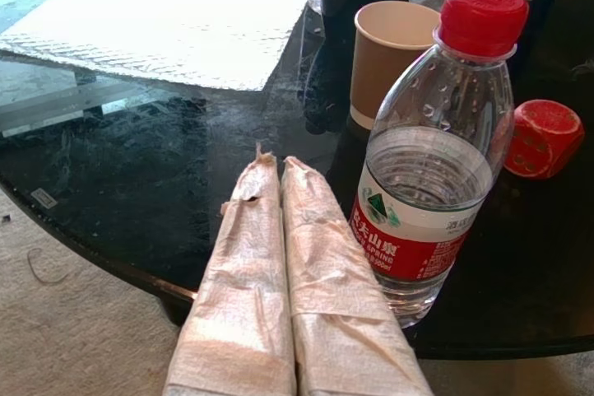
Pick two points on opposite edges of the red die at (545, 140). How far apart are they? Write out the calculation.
True size ≈ 6.5 cm
Edge pixels: (538, 178), (554, 101)
Apparent size = √((554 - 538)² + (178 - 101)²) = 79 px
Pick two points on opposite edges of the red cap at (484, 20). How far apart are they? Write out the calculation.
True size ≈ 3.1 cm
Edge pixels: (442, 6), (520, 32)
Apparent size = √((520 - 442)² + (32 - 6)²) = 82 px
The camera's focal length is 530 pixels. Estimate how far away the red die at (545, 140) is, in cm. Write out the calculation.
Distance from the camera = focal length × true size / apparent size = 530 × 6.5 / 79 = 43.6 cm
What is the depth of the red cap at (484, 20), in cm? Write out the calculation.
Distance from the camera = focal length × true size / apparent size = 530 × 3.1 / 82 = 20.0 cm
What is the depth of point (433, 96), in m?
0.233
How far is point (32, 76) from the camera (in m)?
0.544
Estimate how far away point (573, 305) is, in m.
0.365
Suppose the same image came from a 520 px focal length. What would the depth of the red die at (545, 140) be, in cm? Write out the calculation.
Distance from the camera = focal length × true size / apparent size = 520 × 6.5 / 79 = 42.8 cm
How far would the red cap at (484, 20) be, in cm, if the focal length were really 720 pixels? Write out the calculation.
Distance from the camera = focal length × true size / apparent size = 720 × 3.1 / 82 = 27.2 cm
